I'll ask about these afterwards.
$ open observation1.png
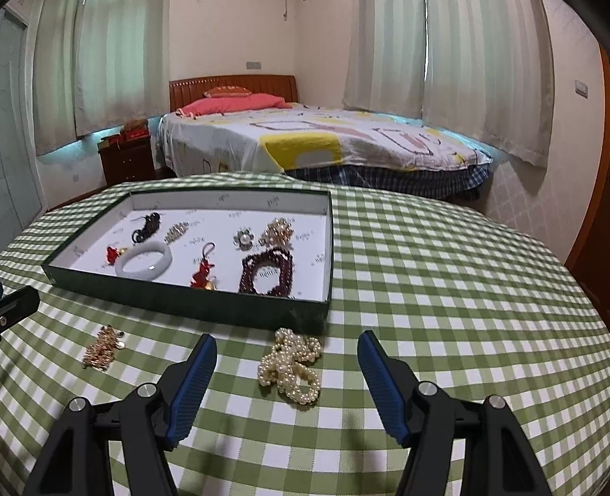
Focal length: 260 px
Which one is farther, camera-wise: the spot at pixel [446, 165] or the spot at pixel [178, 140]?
The spot at pixel [178, 140].

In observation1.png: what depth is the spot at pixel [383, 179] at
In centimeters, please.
78.8 cm.

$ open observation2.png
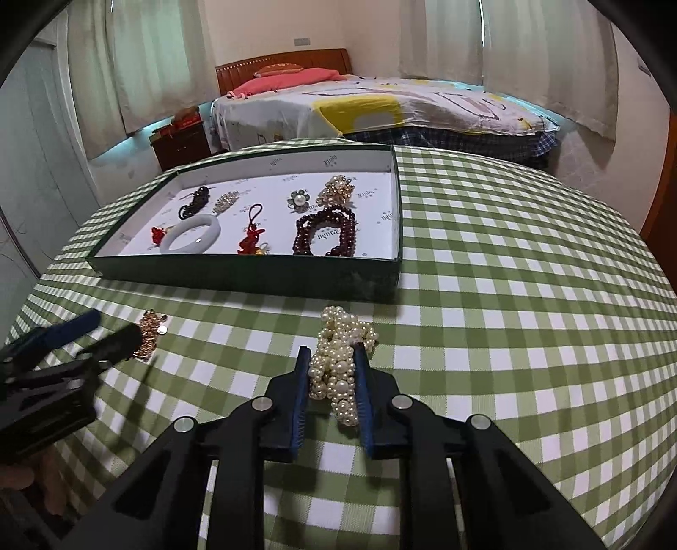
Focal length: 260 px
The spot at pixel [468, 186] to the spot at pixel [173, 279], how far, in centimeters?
32.7 cm.

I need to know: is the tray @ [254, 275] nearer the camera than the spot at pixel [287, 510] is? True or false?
False.

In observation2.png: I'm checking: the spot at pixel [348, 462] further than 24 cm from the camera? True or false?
False.

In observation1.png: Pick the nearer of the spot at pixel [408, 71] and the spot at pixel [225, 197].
The spot at pixel [225, 197].

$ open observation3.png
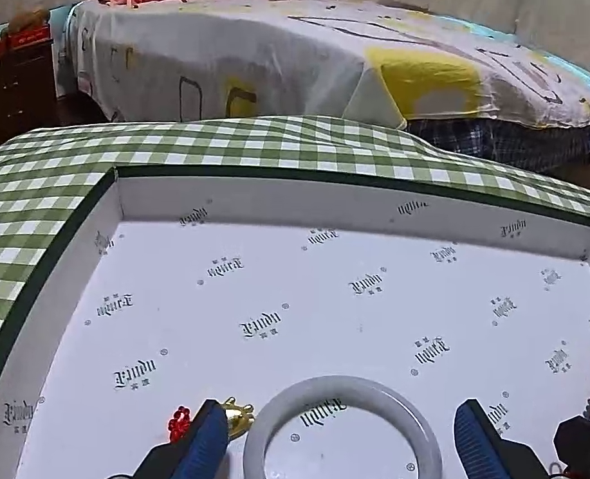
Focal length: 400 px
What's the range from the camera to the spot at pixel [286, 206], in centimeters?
22.8 cm.

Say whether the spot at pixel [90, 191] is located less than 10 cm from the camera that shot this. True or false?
False.

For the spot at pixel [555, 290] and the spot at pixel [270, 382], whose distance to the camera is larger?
The spot at pixel [555, 290].

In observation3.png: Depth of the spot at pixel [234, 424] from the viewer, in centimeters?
13.0 cm.

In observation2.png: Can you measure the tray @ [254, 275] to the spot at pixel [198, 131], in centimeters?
215.0 cm.

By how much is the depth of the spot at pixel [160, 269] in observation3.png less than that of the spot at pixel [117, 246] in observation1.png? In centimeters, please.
8.2 cm.

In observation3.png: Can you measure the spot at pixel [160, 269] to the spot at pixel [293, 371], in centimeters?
9.1 cm.

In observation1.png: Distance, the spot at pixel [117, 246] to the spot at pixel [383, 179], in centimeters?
74.4 cm.

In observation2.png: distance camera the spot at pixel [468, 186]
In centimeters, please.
26.3 cm.

